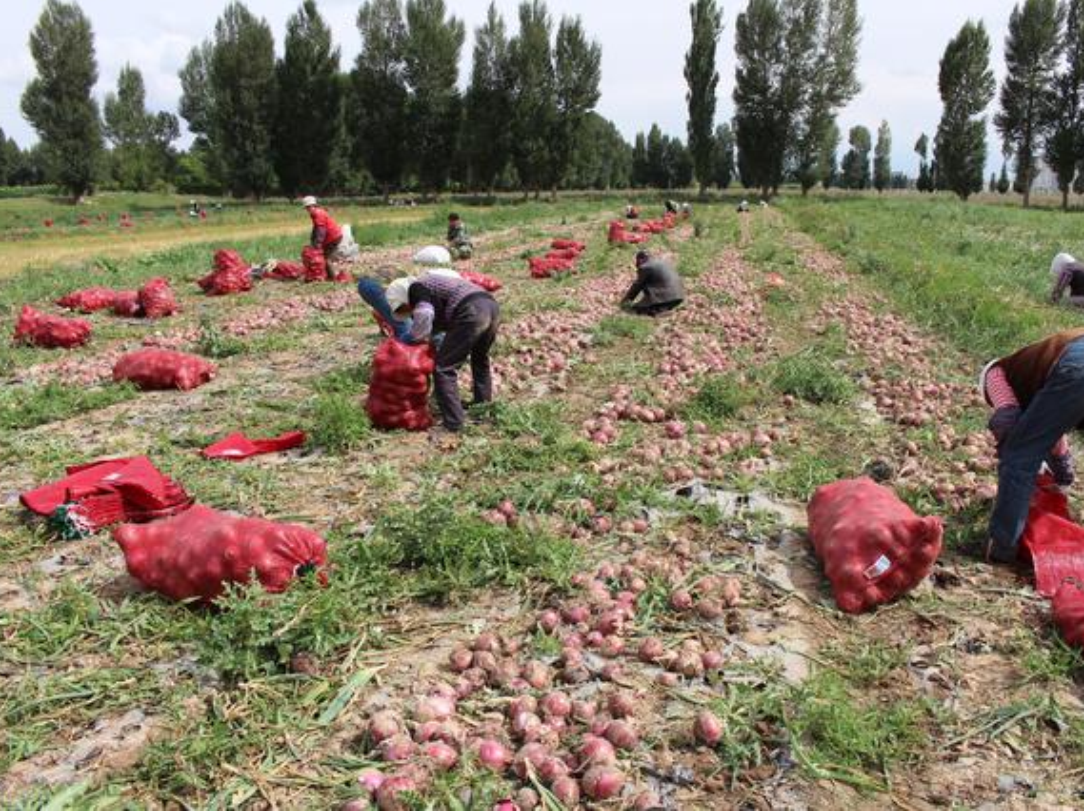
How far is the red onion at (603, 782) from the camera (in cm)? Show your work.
Endpoints: (581, 781), (625, 781)
Physical span ≈ 15.7 cm
Span in the image = 625 - 581 = 44 px
Focal length ≈ 760 px
Depth = focal length · physical span / span in the image = 760 · 15.7 / 44 = 271.2 cm
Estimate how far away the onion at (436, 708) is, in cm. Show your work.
Endpoints: (414, 709), (454, 706)
Physical span ≈ 15.9 cm
Span in the image = √((454 - 414)² + (709 - 706)²) = 40 px
Depth = focal length · physical span / span in the image = 760 · 15.9 / 40 = 302.1 cm
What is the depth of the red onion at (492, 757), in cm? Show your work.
Endpoints: (476, 755), (511, 755)
Physical span ≈ 13.0 cm
Span in the image = 511 - 476 = 35 px
Depth = focal length · physical span / span in the image = 760 · 13.0 / 35 = 282.3 cm
